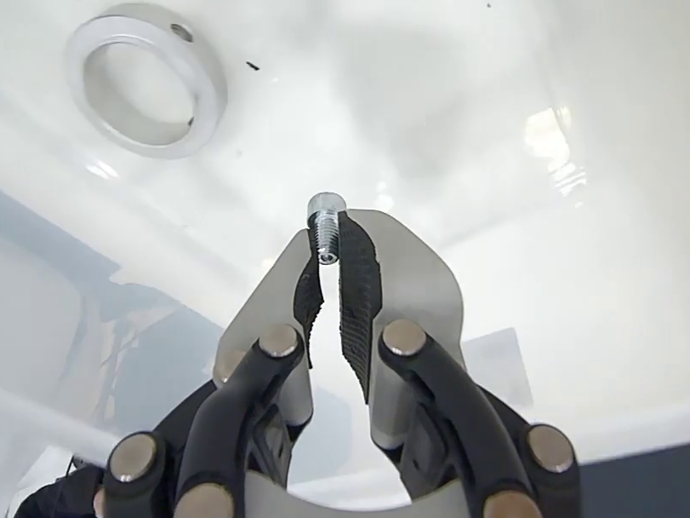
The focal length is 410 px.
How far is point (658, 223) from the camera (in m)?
0.182
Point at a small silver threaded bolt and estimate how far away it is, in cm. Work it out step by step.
Pixel: (327, 227)
Opposite edges: (326, 192), (326, 266)
Apparent span = 266 − 192 = 74 px
Actual span ≈ 2.3 cm
Depth = focal length × actual span ÷ apparent span = 410 × 2.3 ÷ 74 = 12.7 cm
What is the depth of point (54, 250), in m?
0.209
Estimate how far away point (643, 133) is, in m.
0.151
